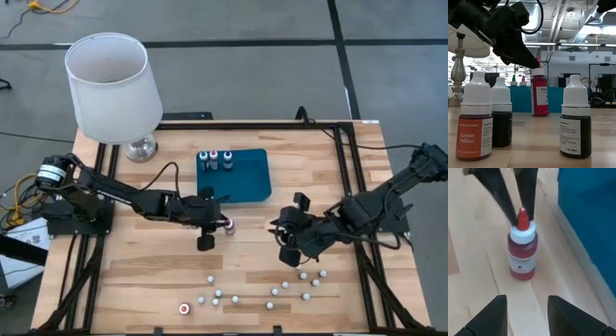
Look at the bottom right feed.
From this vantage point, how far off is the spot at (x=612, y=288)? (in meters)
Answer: Approx. 0.331 meters
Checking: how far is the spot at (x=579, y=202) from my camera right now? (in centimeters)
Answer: Approx. 32.5 centimeters
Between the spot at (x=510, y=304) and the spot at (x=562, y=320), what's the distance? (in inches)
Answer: Approx. 9.6 inches
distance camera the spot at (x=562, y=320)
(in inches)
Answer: Approx. 3.4 inches
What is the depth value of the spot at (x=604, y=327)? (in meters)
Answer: Approx. 0.076 meters
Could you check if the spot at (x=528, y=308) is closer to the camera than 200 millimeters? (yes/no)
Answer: No
